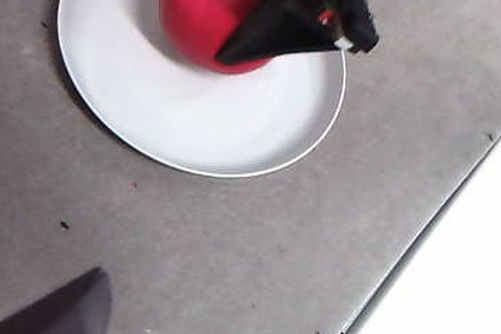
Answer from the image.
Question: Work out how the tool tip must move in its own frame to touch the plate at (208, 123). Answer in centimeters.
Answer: left by 7.7, down by 6.5, forward by 27.1

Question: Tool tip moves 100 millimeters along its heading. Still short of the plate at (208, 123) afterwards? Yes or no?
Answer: Yes.

